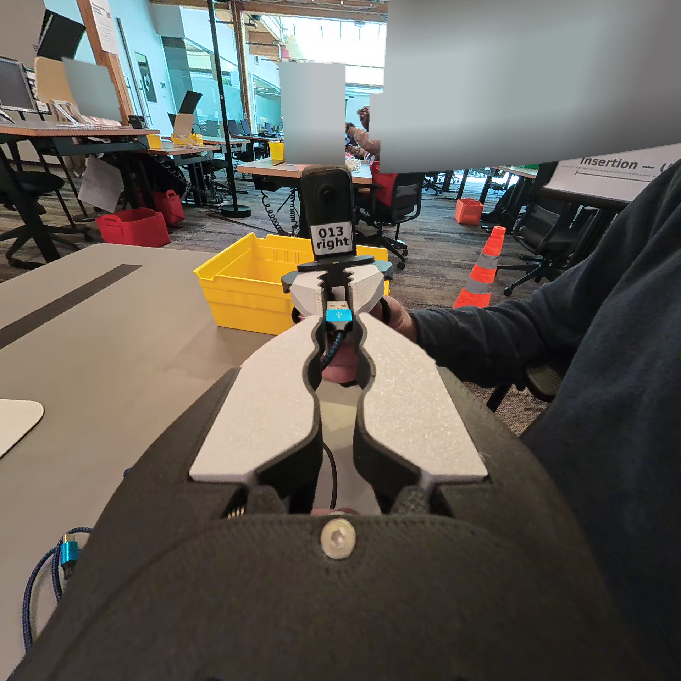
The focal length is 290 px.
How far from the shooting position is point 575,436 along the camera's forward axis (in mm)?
228

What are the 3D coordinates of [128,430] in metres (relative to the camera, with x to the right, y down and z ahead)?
(-0.236, 0.100, 0.319)

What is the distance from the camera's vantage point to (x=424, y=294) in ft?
7.327

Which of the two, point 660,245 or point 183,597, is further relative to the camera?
point 660,245

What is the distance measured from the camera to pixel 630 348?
8.42 inches

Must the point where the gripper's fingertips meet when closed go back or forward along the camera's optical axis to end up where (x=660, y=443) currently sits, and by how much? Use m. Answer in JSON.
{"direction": "forward", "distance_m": 0.029}

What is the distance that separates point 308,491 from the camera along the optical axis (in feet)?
0.901

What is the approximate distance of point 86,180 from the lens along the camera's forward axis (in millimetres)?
2778

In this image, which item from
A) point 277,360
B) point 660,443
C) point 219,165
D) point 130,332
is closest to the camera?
point 277,360

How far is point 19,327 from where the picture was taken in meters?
0.450

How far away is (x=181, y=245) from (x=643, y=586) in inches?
126.28

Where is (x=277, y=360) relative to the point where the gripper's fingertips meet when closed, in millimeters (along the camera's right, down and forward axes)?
(-21, 17, -46)

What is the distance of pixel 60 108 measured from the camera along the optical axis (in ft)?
6.142

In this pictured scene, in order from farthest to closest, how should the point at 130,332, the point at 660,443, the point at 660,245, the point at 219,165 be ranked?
the point at 219,165 → the point at 130,332 → the point at 660,245 → the point at 660,443

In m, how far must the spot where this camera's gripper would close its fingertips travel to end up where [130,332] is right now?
0.463

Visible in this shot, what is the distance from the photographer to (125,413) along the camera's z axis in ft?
1.100

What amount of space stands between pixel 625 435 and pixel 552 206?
8.393 ft

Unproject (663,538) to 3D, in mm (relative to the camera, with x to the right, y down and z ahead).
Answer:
(177, 108, 156)

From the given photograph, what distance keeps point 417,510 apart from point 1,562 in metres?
0.349

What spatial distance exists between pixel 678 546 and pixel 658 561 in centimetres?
1.5

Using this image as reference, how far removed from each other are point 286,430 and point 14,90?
3.795 m

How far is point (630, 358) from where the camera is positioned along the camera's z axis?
0.211 meters

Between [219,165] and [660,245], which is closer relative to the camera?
[660,245]

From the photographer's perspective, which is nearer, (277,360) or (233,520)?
(233,520)

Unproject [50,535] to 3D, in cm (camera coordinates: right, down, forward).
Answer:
(-23.9, 16.1, 23.6)

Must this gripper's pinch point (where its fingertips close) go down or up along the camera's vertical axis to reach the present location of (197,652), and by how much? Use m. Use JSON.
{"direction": "down", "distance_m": 0.052}

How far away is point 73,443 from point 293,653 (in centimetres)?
38.6
